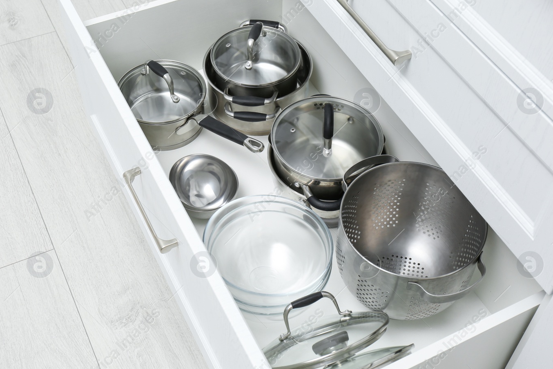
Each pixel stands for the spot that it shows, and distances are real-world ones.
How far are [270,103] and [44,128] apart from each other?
0.75 meters

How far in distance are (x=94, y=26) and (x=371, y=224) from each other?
67cm

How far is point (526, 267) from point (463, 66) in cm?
28

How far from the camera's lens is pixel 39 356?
1192 millimetres

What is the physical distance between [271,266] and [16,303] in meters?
0.61

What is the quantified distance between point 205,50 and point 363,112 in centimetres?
44

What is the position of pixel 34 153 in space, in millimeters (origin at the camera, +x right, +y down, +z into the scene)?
(-651, -84, 1532)

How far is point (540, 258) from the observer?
0.71 meters

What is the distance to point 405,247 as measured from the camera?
1.06m

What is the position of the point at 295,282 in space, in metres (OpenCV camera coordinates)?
(0.03, 0.18, 1.04)

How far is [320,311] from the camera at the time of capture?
1.00 metres

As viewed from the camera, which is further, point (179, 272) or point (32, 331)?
point (32, 331)

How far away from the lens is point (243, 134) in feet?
3.77

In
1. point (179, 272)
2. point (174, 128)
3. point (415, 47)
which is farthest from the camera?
point (174, 128)

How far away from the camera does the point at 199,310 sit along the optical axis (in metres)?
0.94

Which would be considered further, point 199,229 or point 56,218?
point 56,218

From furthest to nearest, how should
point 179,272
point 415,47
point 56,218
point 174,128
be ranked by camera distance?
point 56,218 > point 174,128 > point 179,272 > point 415,47

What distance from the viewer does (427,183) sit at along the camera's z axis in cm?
102

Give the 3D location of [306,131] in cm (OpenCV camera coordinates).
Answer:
(6, -11, 120)

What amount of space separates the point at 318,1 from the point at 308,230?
42cm

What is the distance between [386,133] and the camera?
3.82 feet

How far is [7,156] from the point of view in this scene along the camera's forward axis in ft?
5.00

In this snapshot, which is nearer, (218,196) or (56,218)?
(218,196)
